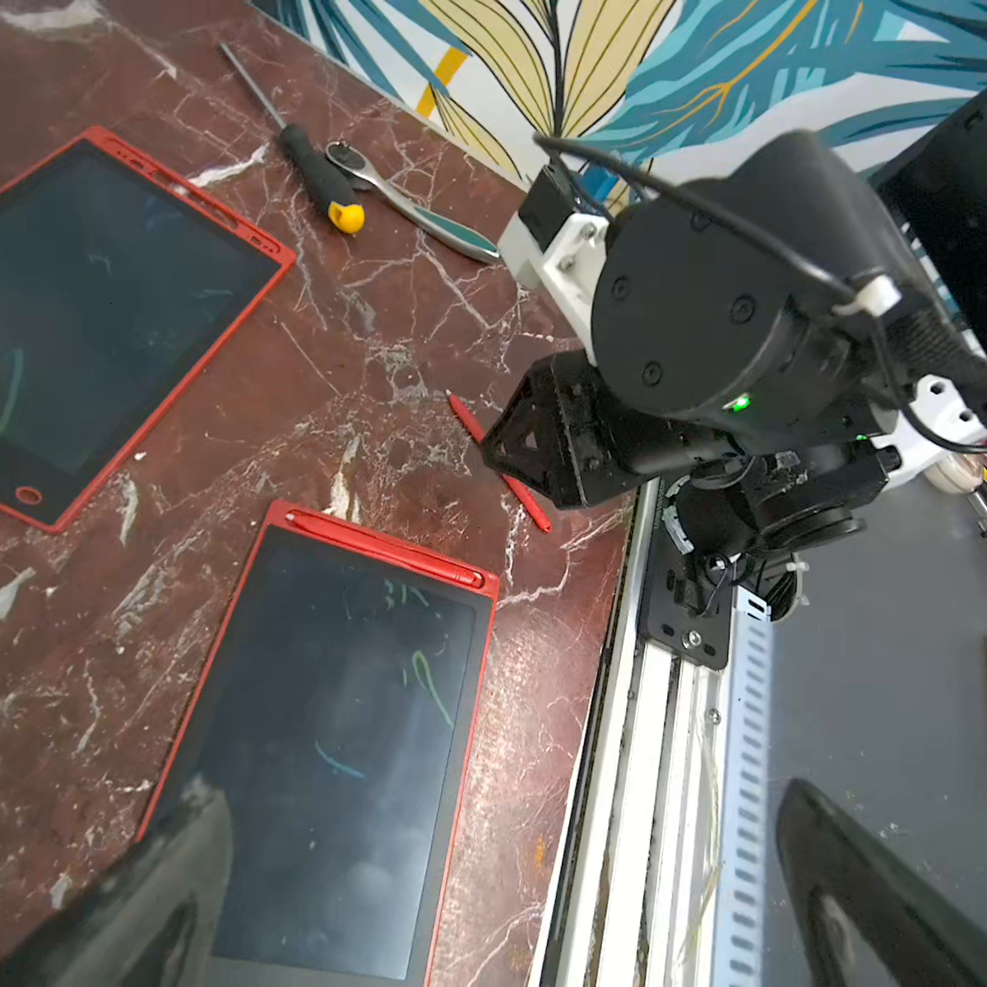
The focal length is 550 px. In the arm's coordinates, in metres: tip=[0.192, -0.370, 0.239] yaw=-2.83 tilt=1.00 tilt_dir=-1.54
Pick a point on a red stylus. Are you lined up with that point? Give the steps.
Red stylus: at (462, 413)
Where the gripper would land if lowered vertically: (331, 796)
Gap right in the image ≈ 0.061 m
Gap up in the image ≈ 0.226 m
Image right, in the arm's axes = (cos(yaw), sin(yaw)) = (cos(-2.83), sin(-2.83)) = (-0.952, -0.307)
Image up, in the arm's axes = (-sin(yaw), cos(yaw)) = (0.307, -0.952)
Move = gap right · image right + gap up · image up = 0.061 · (-0.952, -0.307) + 0.226 · (0.307, -0.952) = (0.011, -0.234) m
Target = tip + move = (0.192, -0.370) + (0.011, -0.234) = (0.203, -0.604) m
Length of the move = √(0.011² + (-0.234)²) = 0.234 m
Lined up (within 0.02 m)? 0.234 ≥ 0.02, so no
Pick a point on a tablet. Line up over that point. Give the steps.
Tablet: at (23, 344)
Where the gripper would land if lowered vertically: (331, 796)
Gap right in the image ≈ -0.188 m
Gap up in the image ≈ 0.202 m
Image right, in the arm's axes = (cos(yaw), sin(yaw)) = (cos(-2.83), sin(-2.83)) = (-0.952, -0.307)
Image up, in the arm's axes = (-sin(yaw), cos(yaw)) = (0.307, -0.952)
Move = gap right · image right + gap up · image up = -0.188 · (-0.952, -0.307) + 0.202 · (0.307, -0.952) = (0.241, -0.135) m
Target = tip + move = (0.192, -0.370) + (0.241, -0.135) = (0.433, -0.505) m
Length of the move = √(0.241² + (-0.135)²) = 0.276 m
Lined up already (within 0.02 m)? 0.276 ≥ 0.02, so no
